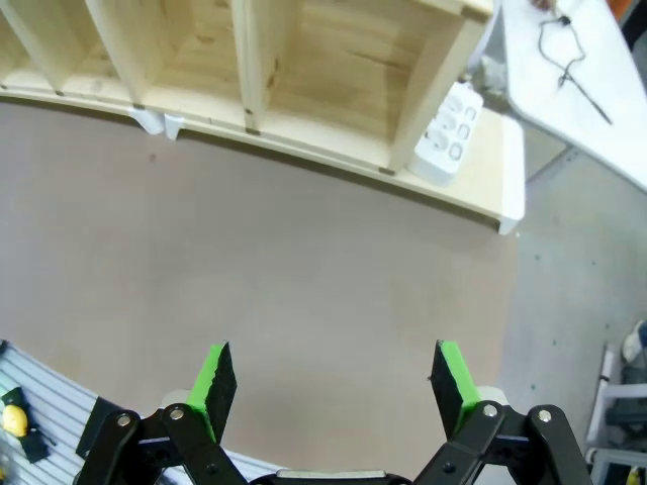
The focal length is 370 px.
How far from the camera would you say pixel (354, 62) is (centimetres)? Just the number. 51.5
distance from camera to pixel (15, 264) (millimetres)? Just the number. 442
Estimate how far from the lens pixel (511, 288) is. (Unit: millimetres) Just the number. 520
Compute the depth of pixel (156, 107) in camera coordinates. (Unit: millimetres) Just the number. 470
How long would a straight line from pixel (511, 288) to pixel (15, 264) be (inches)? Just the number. 31.2
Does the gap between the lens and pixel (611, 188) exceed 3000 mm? no
